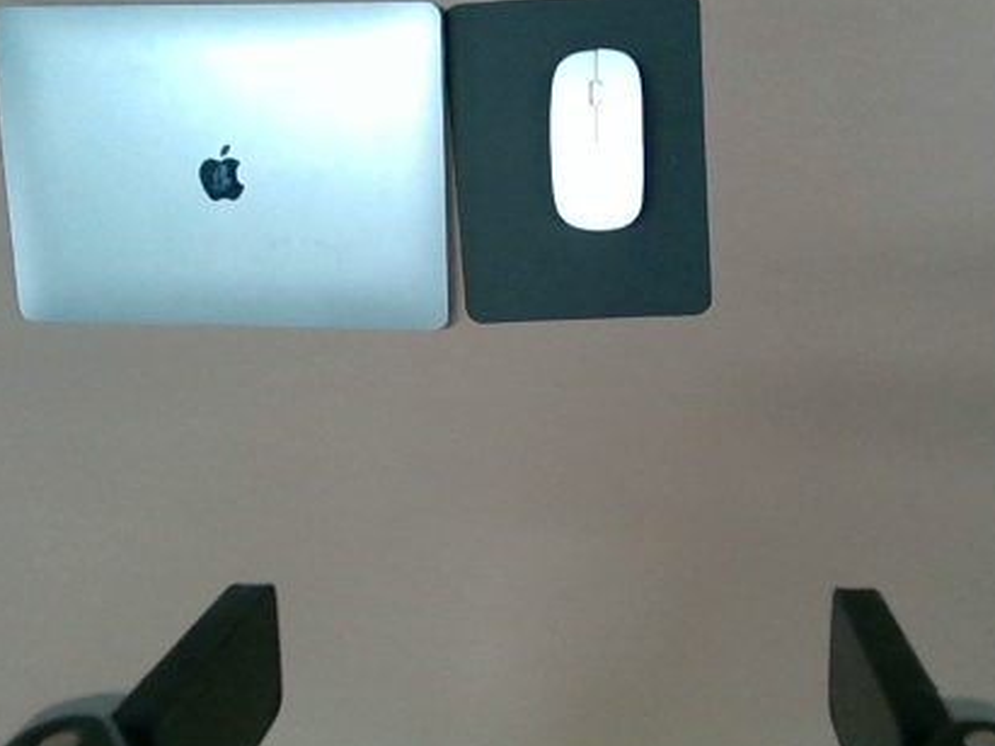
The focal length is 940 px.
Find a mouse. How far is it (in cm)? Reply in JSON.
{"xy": [599, 139], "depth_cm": 58.9}
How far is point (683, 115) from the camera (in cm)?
59.9
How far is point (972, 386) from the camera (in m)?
0.616
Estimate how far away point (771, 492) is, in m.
0.635
